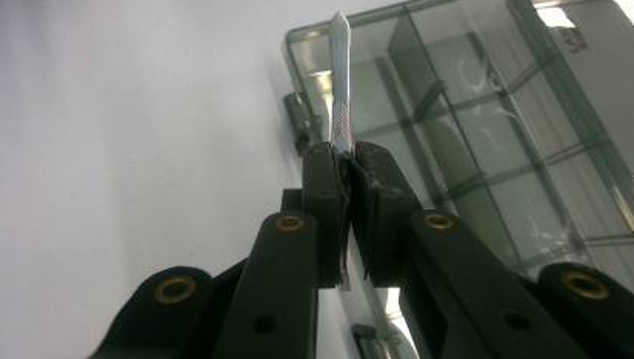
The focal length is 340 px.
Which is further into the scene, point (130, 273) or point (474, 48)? point (474, 48)
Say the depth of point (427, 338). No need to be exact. 7 cm
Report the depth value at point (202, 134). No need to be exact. 19 cm
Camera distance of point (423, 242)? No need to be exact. 7 cm
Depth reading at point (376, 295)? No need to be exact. 17 cm
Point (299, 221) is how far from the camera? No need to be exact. 8 cm
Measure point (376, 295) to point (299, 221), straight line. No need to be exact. 11 cm
